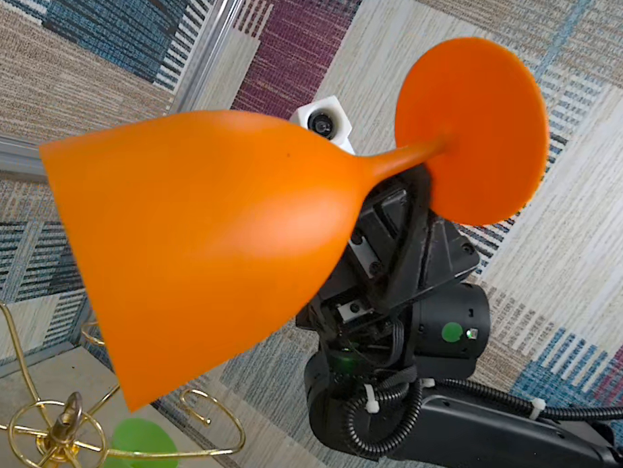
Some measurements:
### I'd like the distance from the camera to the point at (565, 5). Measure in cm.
72.1 cm.

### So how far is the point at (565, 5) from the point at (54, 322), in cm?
Straight line: 95.6 cm.

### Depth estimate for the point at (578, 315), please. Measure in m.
Roughly 0.742 m from the viewpoint.

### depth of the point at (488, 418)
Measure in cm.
38.2 cm or so.

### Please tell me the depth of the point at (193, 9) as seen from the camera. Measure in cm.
73.7 cm from the camera.

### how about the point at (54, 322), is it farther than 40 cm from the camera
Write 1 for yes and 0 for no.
1

